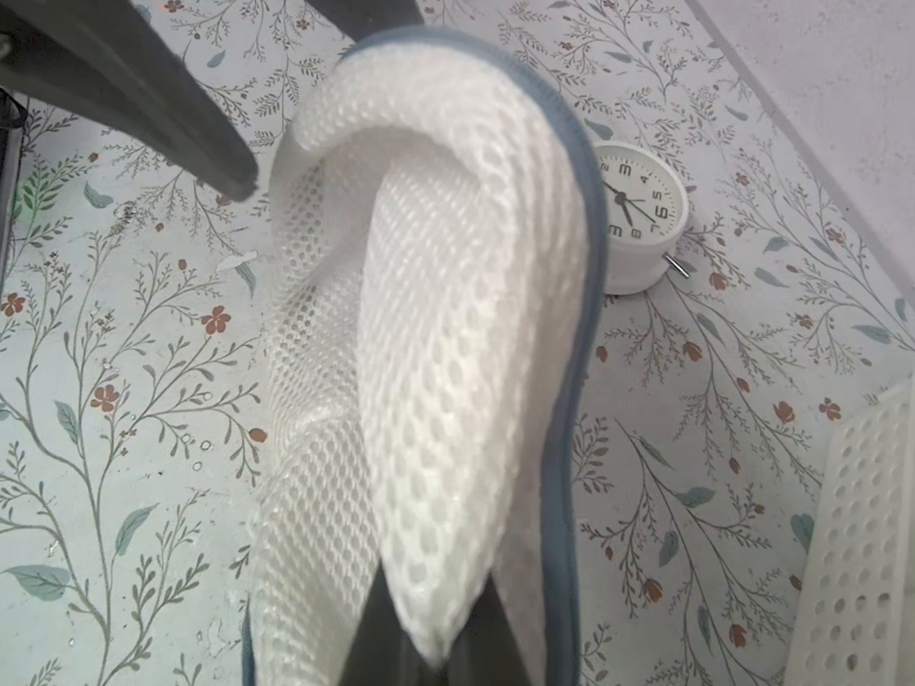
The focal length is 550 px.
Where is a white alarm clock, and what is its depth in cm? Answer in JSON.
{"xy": [648, 199], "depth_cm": 43.9}
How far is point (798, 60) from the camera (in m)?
0.603
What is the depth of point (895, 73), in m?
0.518
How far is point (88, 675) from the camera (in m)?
0.274
